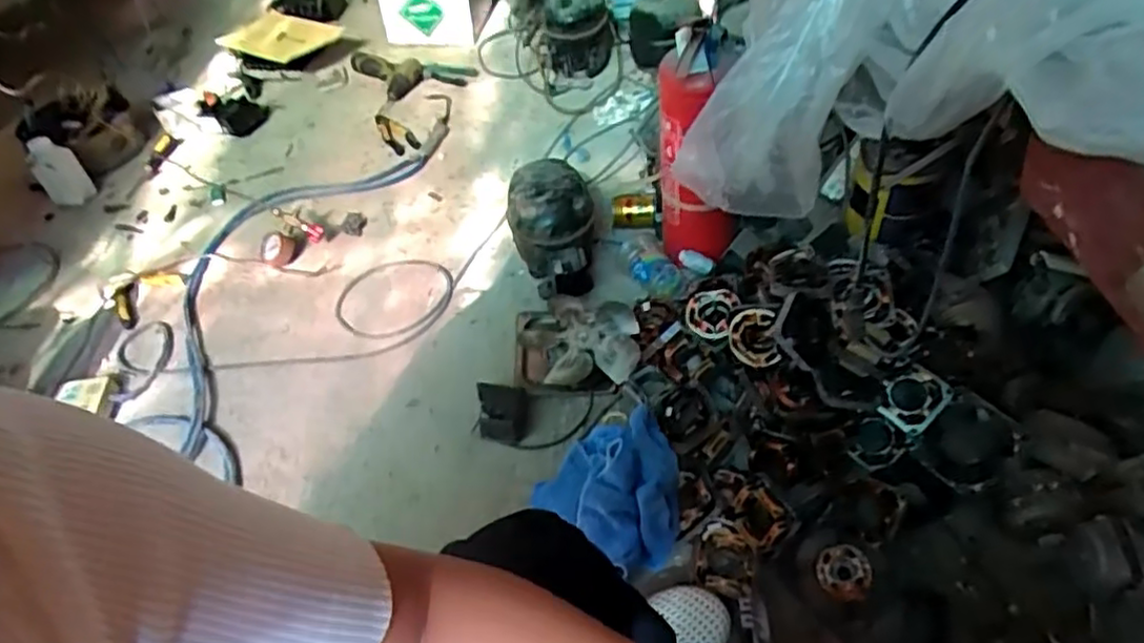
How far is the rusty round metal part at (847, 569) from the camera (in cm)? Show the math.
Edge pixels: (814, 571), (872, 571)
Actual span: about 7.1 cm
Apparent span = 872 - 814 = 58 px
Focal length: about 710 px
Distance from the camera = focal length * actual span / apparent span = 710 * 7.1 / 58 = 86.9 cm
